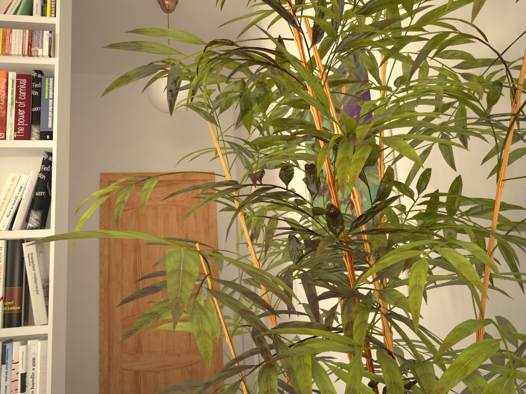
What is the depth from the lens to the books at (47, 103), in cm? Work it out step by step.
Edges: (47, 75), (46, 139)
True size parallel to the image plane ≈ 27.3 cm
Size in pixels = sqrt((47 - 46)^2 + (139 - 75)^2) = 64 px
Focal length ≈ 460 px
Distance from the camera = focal length * true size / size in pixels = 460 * 27.3 / 64 = 196.2 cm
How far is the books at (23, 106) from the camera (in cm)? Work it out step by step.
Edges: (24, 74), (21, 139)
True size parallel to the image plane ≈ 27.8 cm
Size in pixels = sqrt((24 - 21)^2 + (139 - 74)^2) = 65 px
Distance from the camera = focal length * true size / size in pixels = 460 * 27.8 / 65 = 196.7 cm
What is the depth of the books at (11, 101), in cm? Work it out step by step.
Edges: (12, 71), (10, 139)
True size parallel to the image plane ≈ 28.8 cm
Size in pixels = sqrt((12 - 10)^2 + (139 - 71)^2) = 68 px
Distance from the camera = focal length * true size / size in pixels = 460 * 28.8 / 68 = 194.8 cm
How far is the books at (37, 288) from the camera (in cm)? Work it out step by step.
Edges: (32, 242), (45, 324)
True size parallel to the image plane ≈ 33.4 cm
Size in pixels = sqrt((45 - 32)^2 + (324 - 242)^2) = 83 px
Distance from the camera = focal length * true size / size in pixels = 460 * 33.4 / 83 = 185.1 cm
